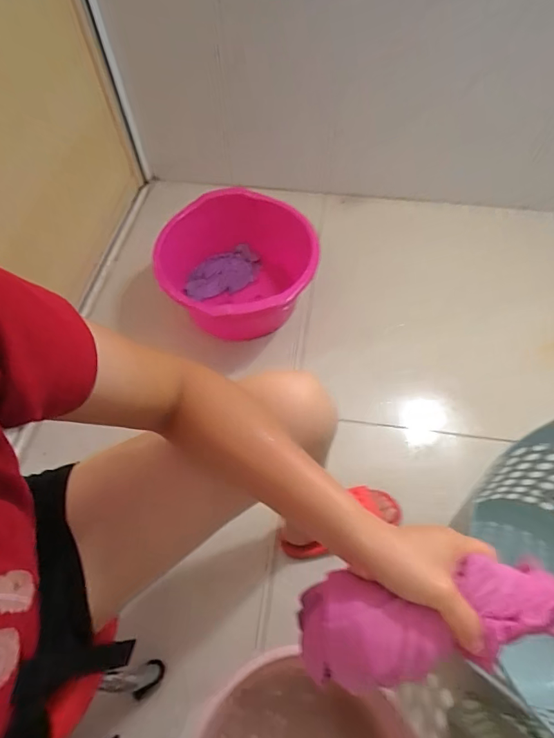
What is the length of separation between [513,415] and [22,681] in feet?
3.952

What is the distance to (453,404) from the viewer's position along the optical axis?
1.211 meters

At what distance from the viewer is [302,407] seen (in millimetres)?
470

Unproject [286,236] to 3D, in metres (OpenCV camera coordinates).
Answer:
(0.027, -0.366, 1.141)

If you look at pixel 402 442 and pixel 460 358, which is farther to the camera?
pixel 460 358

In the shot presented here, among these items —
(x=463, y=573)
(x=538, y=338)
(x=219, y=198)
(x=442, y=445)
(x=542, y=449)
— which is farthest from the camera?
(x=538, y=338)

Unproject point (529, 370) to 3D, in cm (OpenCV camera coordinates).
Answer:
(71.4, 0.5, 117.5)

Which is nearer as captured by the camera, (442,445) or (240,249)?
(442,445)

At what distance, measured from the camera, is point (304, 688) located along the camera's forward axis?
68.1 cm

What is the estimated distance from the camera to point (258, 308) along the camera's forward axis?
0.924 meters

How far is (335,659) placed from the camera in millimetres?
349

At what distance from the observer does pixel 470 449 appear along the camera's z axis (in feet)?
3.022

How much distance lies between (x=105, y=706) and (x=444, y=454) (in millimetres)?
825

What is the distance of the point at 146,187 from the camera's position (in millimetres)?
1529

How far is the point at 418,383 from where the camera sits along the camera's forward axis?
49.00 inches

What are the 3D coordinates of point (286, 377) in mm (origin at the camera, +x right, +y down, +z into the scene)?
(11, 9, 476)

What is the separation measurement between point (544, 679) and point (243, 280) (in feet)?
3.538

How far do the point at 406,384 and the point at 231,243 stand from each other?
26.25 inches

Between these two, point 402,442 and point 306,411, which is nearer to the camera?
point 306,411

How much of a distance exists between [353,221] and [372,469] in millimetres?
891

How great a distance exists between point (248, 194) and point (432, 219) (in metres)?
0.639

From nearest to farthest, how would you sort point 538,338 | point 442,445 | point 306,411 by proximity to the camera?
point 306,411 → point 442,445 → point 538,338

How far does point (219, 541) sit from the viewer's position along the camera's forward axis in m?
0.845
